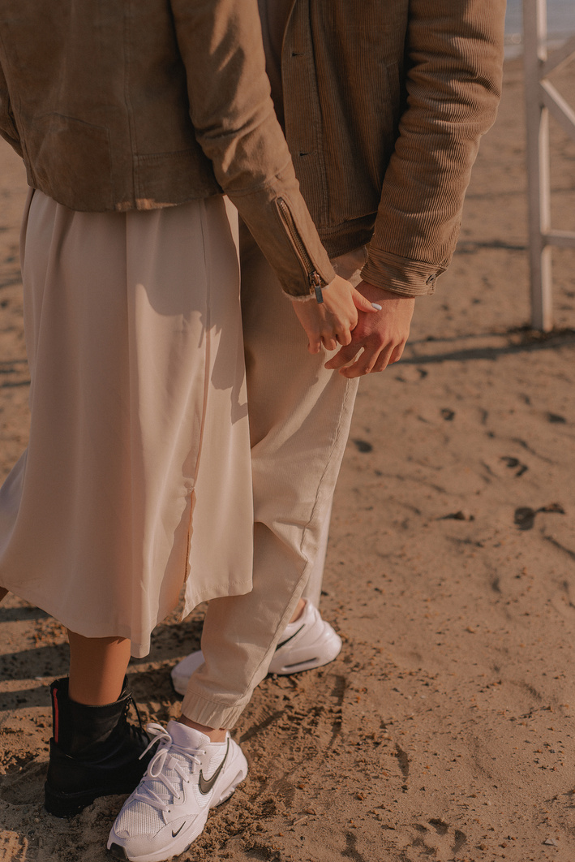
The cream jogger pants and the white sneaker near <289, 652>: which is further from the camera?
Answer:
the white sneaker
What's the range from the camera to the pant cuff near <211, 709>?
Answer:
186 centimeters
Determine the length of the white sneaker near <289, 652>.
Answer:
31 centimeters
